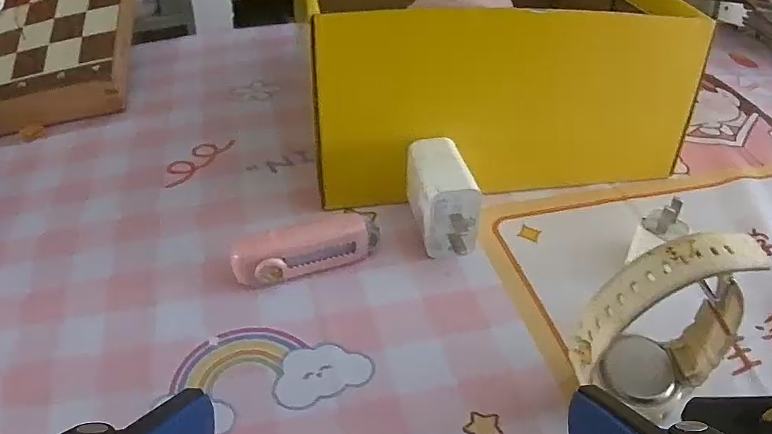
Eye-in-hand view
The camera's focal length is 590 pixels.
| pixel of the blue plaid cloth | Blue plaid cloth not found. |
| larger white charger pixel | [441, 198] |
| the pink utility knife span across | 2.7 centimeters. |
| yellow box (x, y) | [510, 102] |
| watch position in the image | [638, 369] |
